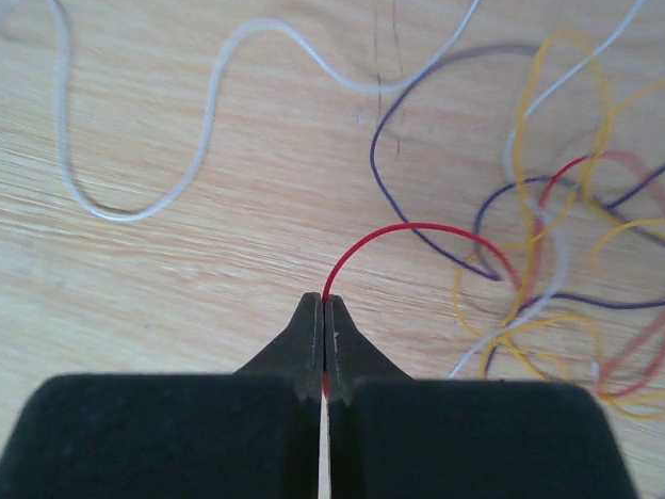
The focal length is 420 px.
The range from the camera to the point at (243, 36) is 8.4 inches.
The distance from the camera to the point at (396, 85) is 8.1 inches.
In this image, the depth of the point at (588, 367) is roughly 7.7 inches.
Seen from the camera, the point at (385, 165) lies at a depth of 8.1 inches.
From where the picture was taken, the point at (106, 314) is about 8.7 inches away.
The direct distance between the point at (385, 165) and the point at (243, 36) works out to 3.9 inches.
